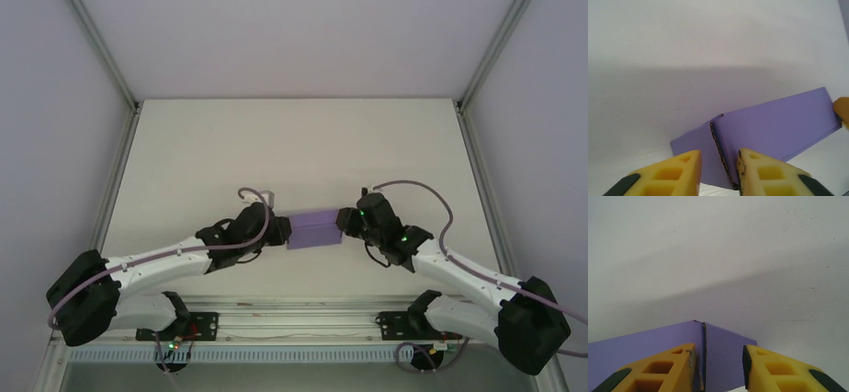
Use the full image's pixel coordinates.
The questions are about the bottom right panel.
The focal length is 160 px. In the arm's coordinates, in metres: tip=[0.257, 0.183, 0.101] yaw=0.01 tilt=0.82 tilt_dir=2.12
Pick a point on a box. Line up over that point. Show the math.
Box: pixel (649, 347)
Where the gripper would land: (762, 342)
Offset right in the image ≈ -0.064 m
Offset up in the image ≈ 0.001 m
Image right, in the arm's axes = (cos(yaw), sin(yaw)) = (cos(0.01), sin(0.01)) = (1.000, 0.010)
Image up, in the arm's axes = (-sin(yaw), cos(yaw)) = (-0.010, 1.000)
Move = offset right × image right + offset up × image up = -0.064 × (1.000, 0.010) + 0.001 × (-0.010, 1.000) = (-0.064, 0.000) m
New position = tip + move = (0.257, 0.183) + (-0.064, 0.000) = (0.193, 0.183) m
Length of the move = √((-0.064)² + 0.000²) = 0.064 m
Lined up before the move (within 0.02 m)? 0.064 ≥ 0.02, so no
